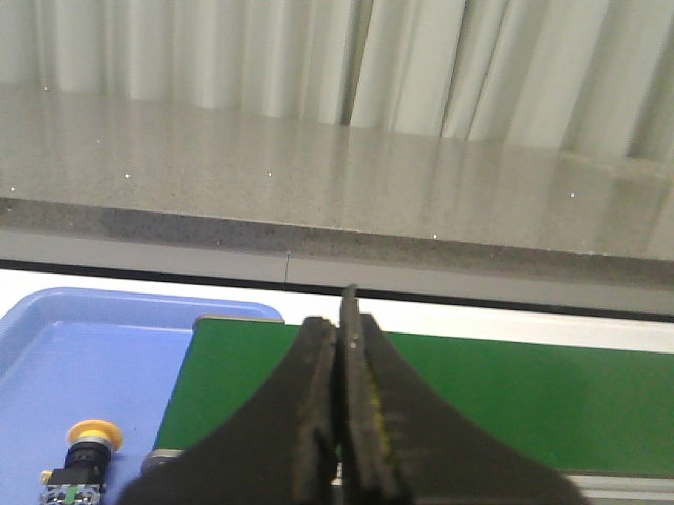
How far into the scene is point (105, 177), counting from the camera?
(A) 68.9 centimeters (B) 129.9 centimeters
A
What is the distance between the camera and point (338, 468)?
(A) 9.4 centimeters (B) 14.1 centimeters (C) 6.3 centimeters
A
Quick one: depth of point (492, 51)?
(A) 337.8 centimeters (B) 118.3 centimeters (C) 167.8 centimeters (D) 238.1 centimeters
B
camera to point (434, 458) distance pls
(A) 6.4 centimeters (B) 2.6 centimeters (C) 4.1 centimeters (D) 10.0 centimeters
A
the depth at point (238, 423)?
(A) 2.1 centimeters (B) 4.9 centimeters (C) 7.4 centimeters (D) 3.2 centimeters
C
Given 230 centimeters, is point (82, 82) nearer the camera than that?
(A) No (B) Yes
B
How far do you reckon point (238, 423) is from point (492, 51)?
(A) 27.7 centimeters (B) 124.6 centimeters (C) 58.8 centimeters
B
